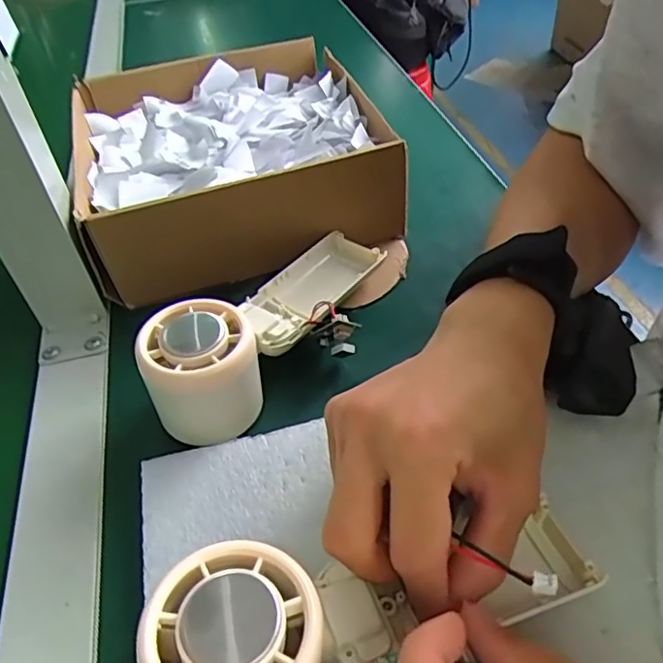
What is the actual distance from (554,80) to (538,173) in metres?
2.38

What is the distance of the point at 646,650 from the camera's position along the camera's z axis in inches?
8.38

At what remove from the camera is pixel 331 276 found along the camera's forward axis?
36.7 cm

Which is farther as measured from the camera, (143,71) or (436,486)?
(143,71)

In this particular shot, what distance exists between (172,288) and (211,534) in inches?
6.75

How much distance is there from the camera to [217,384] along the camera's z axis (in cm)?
26.8

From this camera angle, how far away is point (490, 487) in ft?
0.68

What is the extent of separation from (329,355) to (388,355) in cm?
3.8

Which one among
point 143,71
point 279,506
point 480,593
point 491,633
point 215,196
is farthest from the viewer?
point 143,71

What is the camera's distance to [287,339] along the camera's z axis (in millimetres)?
313

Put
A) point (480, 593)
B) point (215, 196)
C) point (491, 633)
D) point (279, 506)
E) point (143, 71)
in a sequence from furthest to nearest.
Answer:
point (143, 71)
point (215, 196)
point (279, 506)
point (480, 593)
point (491, 633)

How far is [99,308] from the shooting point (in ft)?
1.19

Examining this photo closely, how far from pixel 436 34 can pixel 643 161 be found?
1118 mm

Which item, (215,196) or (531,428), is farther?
(215,196)

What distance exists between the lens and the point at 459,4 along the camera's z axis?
129.3 centimetres

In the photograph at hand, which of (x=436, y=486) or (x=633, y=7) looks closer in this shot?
(x=436, y=486)

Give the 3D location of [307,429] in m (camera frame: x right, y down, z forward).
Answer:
(-0.012, 0.049, 0.288)

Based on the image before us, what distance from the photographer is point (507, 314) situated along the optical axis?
0.813ft

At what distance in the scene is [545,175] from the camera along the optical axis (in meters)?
0.35

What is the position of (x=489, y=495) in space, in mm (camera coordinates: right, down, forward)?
(56, 58, 206)

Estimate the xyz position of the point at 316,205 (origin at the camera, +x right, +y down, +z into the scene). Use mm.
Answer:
(-9, -79, 362)

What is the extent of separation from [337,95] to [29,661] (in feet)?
1.32

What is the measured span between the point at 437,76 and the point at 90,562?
131.0 centimetres
